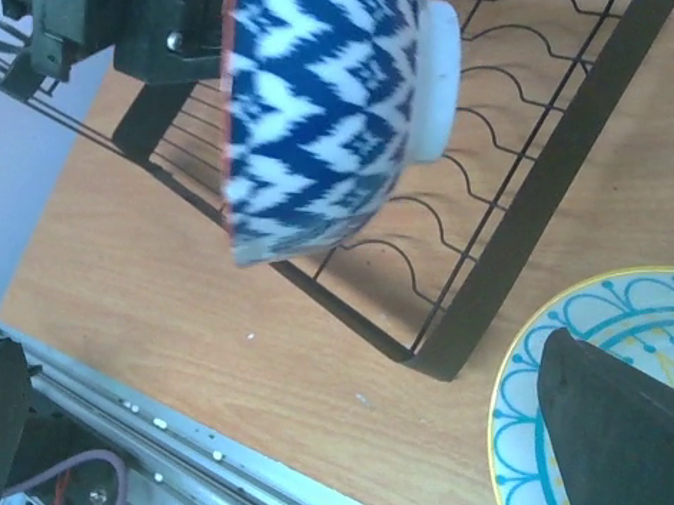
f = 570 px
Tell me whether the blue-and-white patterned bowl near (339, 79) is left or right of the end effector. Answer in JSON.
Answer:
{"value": "right"}
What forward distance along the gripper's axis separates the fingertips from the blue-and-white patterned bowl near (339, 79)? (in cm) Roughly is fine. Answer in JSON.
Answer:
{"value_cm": 5}
